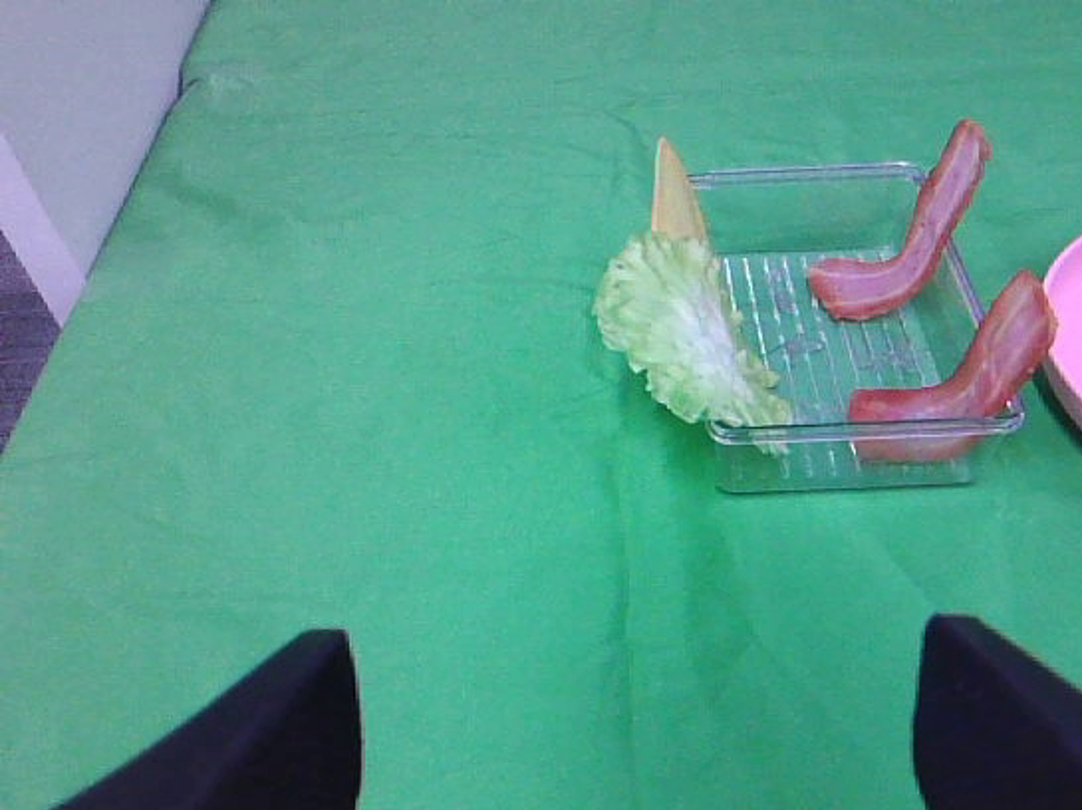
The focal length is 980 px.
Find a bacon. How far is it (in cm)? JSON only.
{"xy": [858, 288], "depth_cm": 53.0}
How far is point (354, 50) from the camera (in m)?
0.72
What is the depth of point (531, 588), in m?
0.42
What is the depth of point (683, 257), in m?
0.46
